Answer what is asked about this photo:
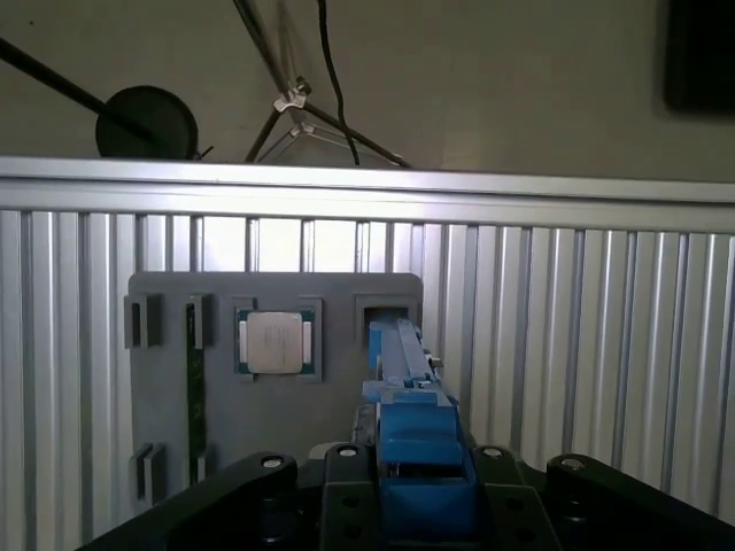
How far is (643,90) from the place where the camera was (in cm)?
117.8

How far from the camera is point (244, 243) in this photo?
32.5 centimetres

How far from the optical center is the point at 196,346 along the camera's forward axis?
0.989 feet

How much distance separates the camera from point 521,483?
0.102 meters

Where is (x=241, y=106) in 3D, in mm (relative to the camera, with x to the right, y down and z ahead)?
(-309, -433, 1116)

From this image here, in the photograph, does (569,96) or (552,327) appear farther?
(569,96)

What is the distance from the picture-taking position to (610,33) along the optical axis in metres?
1.174

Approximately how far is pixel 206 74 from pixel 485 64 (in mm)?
701

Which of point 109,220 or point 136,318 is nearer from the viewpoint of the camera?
point 136,318

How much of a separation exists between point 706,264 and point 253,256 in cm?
34.5

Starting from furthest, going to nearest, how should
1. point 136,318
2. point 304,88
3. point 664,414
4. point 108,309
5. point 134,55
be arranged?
point 134,55 > point 304,88 > point 664,414 > point 108,309 > point 136,318

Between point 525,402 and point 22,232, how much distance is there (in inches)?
15.13

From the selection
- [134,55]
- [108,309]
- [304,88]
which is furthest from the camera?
[134,55]

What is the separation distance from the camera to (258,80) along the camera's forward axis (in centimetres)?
111.8

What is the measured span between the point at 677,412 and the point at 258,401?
0.317 meters

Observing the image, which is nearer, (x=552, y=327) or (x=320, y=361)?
(x=320, y=361)

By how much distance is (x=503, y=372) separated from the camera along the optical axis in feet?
1.113

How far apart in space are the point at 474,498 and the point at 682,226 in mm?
339

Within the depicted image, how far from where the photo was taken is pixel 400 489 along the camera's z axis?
0.103 m

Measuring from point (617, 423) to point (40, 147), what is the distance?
1.317 metres

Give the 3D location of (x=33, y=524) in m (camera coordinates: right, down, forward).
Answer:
(-0.237, 0.173, 0.321)

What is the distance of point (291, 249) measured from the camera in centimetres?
32.8

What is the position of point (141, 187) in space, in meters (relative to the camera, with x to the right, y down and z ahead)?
(-0.160, -0.067, 0.320)
